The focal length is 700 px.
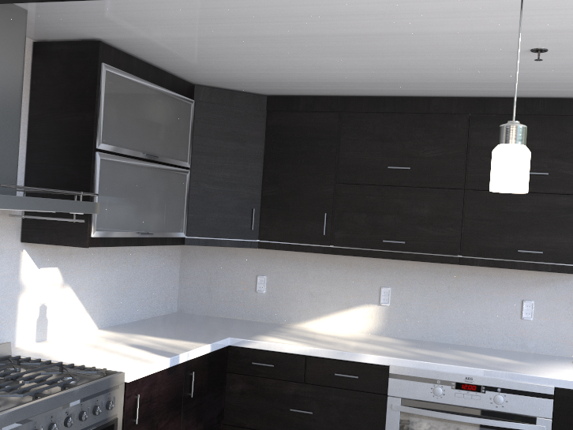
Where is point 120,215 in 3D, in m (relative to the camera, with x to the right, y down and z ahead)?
(-0.78, 0.00, 3.30)

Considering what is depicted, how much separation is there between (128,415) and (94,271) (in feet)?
3.56

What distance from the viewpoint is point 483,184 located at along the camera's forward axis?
375 cm

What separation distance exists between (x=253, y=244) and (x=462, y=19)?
2.07m

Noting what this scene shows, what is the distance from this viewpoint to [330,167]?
4022 millimetres

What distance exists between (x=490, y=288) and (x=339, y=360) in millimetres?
1043

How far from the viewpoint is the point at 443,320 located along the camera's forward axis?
4.12 m

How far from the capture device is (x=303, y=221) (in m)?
4.06

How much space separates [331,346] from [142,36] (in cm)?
185

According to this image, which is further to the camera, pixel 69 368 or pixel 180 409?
pixel 180 409

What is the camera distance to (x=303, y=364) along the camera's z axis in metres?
3.69

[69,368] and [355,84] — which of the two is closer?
[69,368]

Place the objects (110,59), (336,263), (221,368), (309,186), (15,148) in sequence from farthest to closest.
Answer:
(336,263) > (309,186) > (221,368) > (110,59) > (15,148)

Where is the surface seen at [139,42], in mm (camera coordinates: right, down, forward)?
(-646, -758, 3102)

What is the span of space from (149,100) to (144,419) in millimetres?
1530

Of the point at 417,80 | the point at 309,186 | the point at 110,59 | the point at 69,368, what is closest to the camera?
the point at 69,368

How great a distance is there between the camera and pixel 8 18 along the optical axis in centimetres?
262

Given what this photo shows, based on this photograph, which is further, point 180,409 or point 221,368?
point 221,368

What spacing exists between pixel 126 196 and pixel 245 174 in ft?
3.05

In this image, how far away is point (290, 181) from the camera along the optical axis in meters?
4.10

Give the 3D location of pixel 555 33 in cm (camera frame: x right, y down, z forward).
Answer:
(97, -65, 253)

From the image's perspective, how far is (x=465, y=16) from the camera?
241 centimetres

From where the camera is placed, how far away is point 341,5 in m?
2.39
